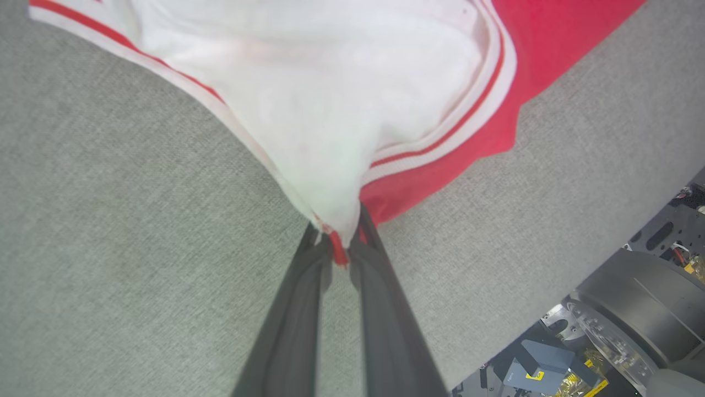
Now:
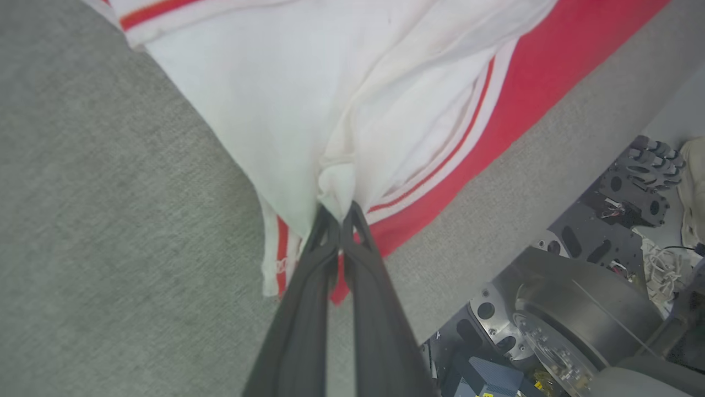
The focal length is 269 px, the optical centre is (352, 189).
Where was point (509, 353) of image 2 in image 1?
[560, 334]
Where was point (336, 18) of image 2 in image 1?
[432, 119]
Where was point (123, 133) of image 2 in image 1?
[253, 234]
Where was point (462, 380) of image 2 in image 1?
[515, 360]
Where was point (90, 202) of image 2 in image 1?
[232, 289]
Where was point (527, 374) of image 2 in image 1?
[578, 352]
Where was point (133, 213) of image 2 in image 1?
[266, 293]
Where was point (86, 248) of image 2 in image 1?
[232, 322]
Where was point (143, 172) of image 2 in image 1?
[271, 262]
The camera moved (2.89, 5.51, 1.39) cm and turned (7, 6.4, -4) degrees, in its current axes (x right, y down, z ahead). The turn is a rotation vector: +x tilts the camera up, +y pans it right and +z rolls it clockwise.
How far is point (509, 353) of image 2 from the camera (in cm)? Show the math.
Match in image 1: (560, 334)
Lens distortion: too large to triangulate
Depth ≈ 42.4 cm
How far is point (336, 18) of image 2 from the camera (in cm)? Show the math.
Match in image 1: (432, 119)
Lens distortion: small
Corrected for the turn = (432, 119) rotated by (-7, -6.4, 4) degrees = (402, 159)
Disparity in y = 159 - 18 = 141 px
Pixels from centre = 159 - 189 = -30 px
Depth = (focal length · move down - pixels from centre · move ahead) / disparity = (269 · 5.51 - (-30) · 1.39) / 141 = (1482.19 - (-41.7)) / 141 = 1523.89 / 141 = 10.8 cm
